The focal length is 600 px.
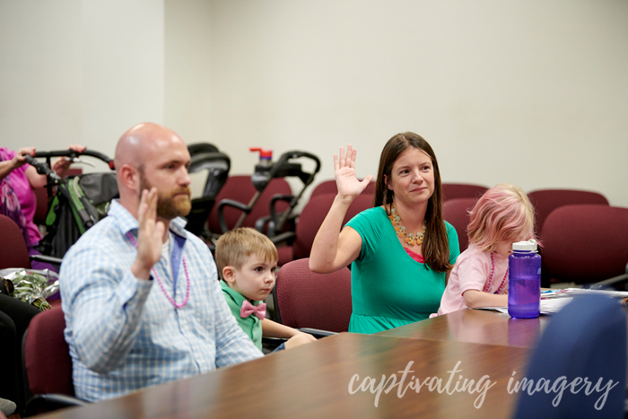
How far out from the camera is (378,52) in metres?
5.21

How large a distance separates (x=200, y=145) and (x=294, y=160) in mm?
1147

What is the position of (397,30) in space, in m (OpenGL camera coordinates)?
(0.71, 1.50, -5.09)

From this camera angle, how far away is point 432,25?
4.91m

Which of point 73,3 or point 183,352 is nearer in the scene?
point 183,352

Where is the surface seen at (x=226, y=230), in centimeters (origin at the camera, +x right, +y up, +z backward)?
(-70, -17, -486)

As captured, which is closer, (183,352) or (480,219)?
(183,352)

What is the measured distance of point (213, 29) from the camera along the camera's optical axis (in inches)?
243

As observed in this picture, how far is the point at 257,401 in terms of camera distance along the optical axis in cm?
105

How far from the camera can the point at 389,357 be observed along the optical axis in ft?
4.33

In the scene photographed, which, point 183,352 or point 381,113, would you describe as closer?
point 183,352

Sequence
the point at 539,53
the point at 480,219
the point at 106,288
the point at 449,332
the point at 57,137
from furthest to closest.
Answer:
the point at 57,137
the point at 539,53
the point at 480,219
the point at 449,332
the point at 106,288

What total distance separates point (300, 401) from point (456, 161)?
13.4 ft

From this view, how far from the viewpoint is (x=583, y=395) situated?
0.64 m

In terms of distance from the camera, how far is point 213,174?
4461mm

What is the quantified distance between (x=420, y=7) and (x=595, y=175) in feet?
6.30

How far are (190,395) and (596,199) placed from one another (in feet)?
12.4

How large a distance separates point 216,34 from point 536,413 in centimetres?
600

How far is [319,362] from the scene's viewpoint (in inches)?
50.6

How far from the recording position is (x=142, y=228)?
1.25 meters

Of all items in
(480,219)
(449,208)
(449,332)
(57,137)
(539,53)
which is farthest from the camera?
(57,137)

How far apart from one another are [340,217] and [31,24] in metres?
4.48

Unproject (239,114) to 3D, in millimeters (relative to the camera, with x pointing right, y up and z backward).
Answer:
(-757, 962, -6113)
